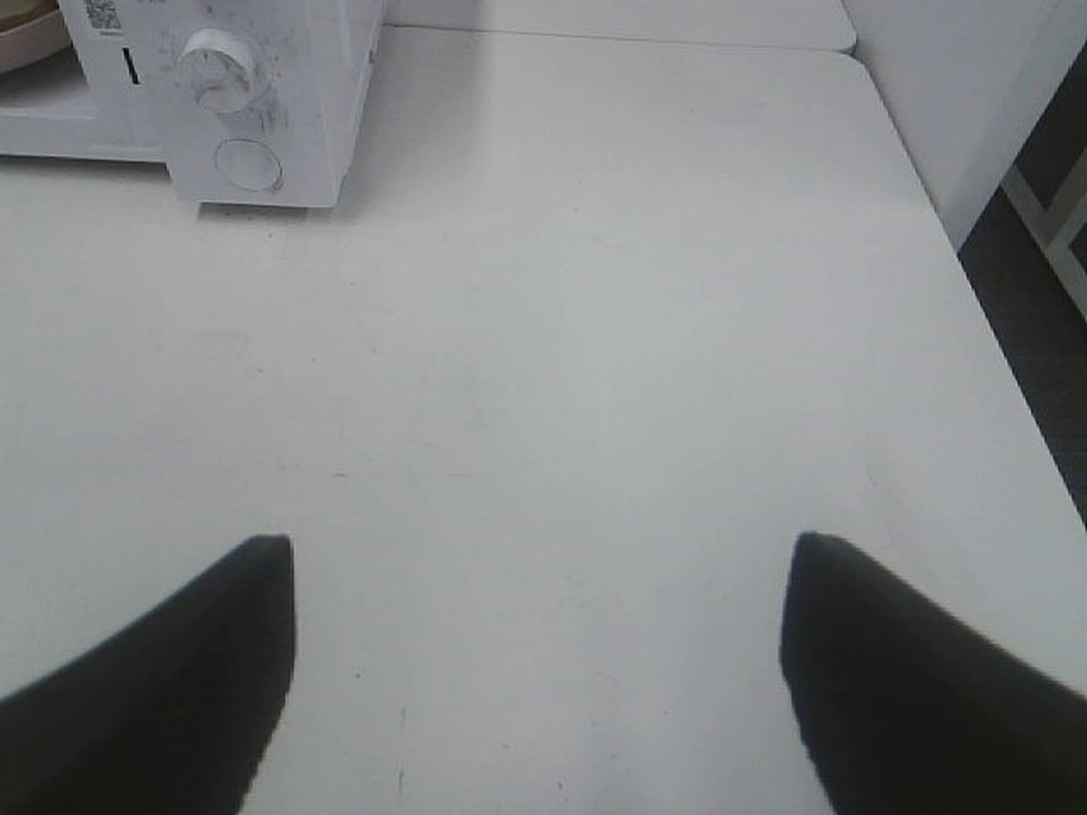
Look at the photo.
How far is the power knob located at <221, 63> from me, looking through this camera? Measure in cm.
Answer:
41.7 cm
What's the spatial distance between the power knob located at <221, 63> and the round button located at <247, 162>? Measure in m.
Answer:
0.073 m
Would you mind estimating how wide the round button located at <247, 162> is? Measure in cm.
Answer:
3.7 cm
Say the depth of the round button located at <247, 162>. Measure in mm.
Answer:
482 mm
